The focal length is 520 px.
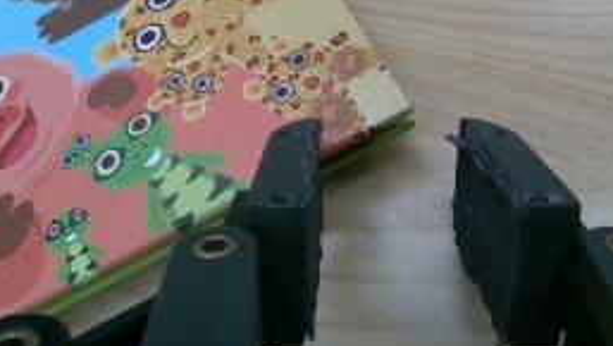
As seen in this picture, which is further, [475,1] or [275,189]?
[475,1]

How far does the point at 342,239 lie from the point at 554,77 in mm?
65

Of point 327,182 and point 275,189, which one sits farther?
point 327,182

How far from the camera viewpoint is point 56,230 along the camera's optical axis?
103mm

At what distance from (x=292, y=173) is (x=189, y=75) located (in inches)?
1.96

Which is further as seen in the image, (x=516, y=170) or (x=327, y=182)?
(x=327, y=182)

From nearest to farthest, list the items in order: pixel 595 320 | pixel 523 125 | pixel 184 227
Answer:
pixel 595 320, pixel 184 227, pixel 523 125

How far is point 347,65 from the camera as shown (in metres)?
0.106

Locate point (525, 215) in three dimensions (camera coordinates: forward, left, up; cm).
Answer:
(6.6, -2.9, -0.6)

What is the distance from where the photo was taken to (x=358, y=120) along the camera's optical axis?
0.322 feet

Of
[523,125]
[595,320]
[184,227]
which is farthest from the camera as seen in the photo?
[523,125]

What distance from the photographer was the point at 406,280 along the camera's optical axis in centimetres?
11.3

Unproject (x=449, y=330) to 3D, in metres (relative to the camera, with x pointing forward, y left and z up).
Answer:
(0.107, -0.029, -0.032)

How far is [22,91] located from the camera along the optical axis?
0.129 metres

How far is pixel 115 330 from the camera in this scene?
6.8cm

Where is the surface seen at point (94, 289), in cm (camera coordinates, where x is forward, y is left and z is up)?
(10.1, 3.9, -2.1)

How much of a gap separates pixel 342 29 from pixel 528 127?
0.050 meters

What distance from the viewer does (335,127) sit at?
99 millimetres

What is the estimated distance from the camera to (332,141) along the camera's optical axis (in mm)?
98

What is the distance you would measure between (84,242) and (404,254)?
65mm

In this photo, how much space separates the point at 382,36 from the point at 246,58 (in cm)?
4.5

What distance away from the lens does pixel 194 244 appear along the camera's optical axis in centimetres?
7.0

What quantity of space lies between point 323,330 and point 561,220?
0.063m
